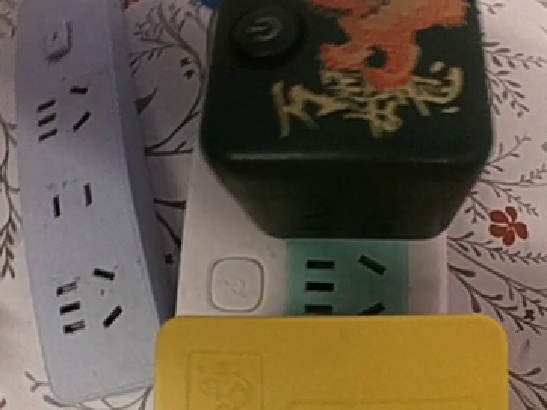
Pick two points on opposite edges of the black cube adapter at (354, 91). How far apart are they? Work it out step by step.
Actual size ≈ 5.2 cm
Edges: (207, 91), (485, 91)
Size in pixels = 485 − 207 = 278 px
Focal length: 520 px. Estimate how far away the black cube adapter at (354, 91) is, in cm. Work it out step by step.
Distance = focal length × actual size ÷ size in pixels = 520 × 5.2 ÷ 278 = 9.7 cm
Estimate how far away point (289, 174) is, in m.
0.092
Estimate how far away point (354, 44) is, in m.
0.093
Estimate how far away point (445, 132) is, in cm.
8.8
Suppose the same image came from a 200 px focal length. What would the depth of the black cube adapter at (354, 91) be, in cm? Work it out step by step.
Distance = focal length × actual size ÷ size in pixels = 200 × 5.2 ÷ 278 = 3.7 cm
